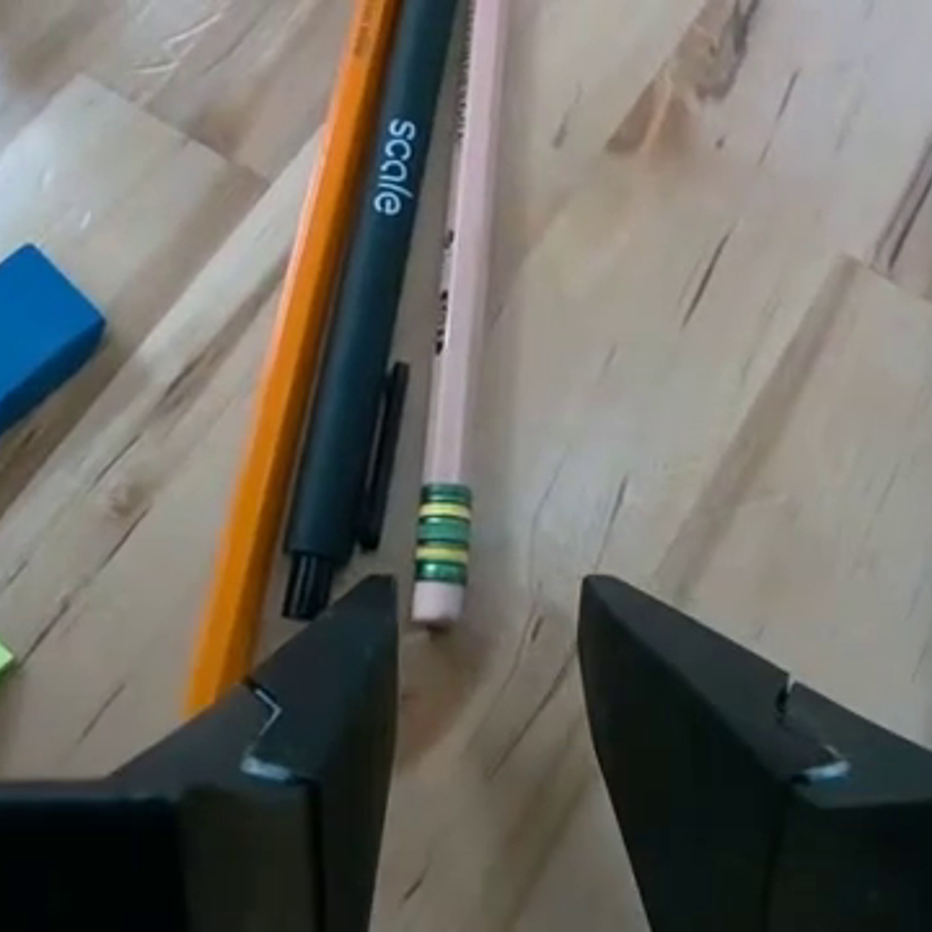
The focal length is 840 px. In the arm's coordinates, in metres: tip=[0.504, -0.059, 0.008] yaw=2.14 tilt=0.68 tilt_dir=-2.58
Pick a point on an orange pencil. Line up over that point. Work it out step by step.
Orange pencil: at (229, 622)
Where the gripper would land: (497, 633)
Offset right in the picture: about -0.039 m
Offset up in the picture: about 0.001 m
Picture right, in the arm's axes = (cos(yaw), sin(yaw)) = (cos(2.14), sin(2.14)) = (-0.539, 0.842)
Picture up, in the arm's axes = (-sin(yaw), cos(yaw)) = (-0.842, -0.539)
Move = offset right * picture right + offset up * picture up = -0.039 * (-0.539, 0.842) + 0.001 * (-0.842, -0.539) = (0.020, -0.033) m
Target = tip + move = (0.504, -0.059) + (0.020, -0.033) = (0.524, -0.092) m
Length of the move = sqrt(0.020^2 + (-0.033)^2) = 0.039 m
Lined up before moving (within 0.02 m)? 0.039 >= 0.02, so no
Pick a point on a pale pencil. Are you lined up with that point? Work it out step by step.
Pale pencil: at (449, 495)
Where the gripper would land: (497, 633)
Offset right in the picture: about -0.006 m
Offset up in the picture: about 0.020 m
Picture right, in the arm's axes = (cos(yaw), sin(yaw)) = (cos(2.14), sin(2.14)) = (-0.539, 0.842)
Picture up, in the arm's axes = (-sin(yaw), cos(yaw)) = (-0.842, -0.539)
Move = offset right * picture right + offset up * picture up = -0.006 * (-0.539, 0.842) + 0.020 * (-0.842, -0.539) = (-0.014, -0.016) m
Target = tip + move = (0.504, -0.059) + (-0.014, -0.016) = (0.490, -0.075) m
Length of the move = sqrt((-0.014)^2 + (-0.016)^2) = 0.021 m
Lined up (within 0.02 m)? 0.021 >= 0.02, so no
